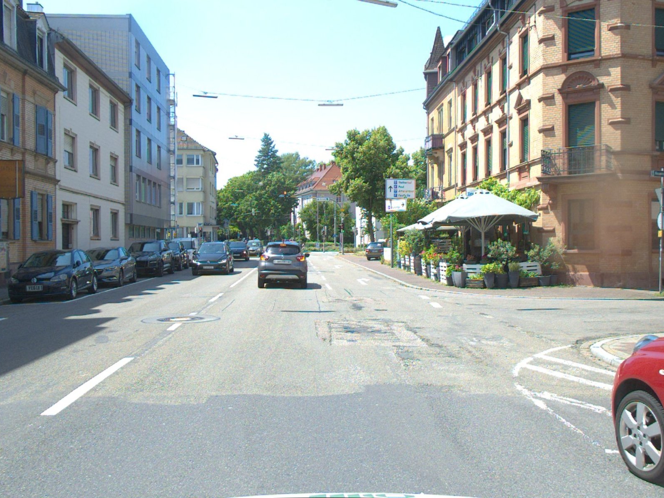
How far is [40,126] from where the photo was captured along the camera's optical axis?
27.1 metres

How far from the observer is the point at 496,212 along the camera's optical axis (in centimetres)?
2567

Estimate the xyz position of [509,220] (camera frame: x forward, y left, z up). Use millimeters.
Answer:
(29177, -7725, 1192)

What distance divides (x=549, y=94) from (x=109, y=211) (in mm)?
24075

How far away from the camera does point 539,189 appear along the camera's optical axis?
87.0ft

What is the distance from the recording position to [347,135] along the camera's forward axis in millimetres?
66955

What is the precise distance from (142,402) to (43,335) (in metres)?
6.07

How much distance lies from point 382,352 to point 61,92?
24.6 meters

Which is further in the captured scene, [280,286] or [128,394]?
[280,286]

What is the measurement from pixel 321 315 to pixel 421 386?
7483 mm

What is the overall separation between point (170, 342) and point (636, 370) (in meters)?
7.39

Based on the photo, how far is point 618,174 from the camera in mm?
24452

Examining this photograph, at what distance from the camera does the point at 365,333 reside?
478 inches

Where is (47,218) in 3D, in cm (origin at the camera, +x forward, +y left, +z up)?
(2788, 1185, 122)

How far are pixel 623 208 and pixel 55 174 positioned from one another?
23.1 meters

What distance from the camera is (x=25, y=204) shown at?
84.3ft

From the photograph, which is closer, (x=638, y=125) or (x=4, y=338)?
(x=4, y=338)

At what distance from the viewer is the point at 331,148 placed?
188 ft

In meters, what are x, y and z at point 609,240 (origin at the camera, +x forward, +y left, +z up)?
(24.74, -10.18, 0.31)

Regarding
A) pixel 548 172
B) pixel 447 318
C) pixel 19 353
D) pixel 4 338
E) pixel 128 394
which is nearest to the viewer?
pixel 128 394

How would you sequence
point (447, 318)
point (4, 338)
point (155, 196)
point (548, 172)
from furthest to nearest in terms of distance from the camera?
point (155, 196) → point (548, 172) → point (447, 318) → point (4, 338)

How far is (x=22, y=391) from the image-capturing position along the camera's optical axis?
7.14m
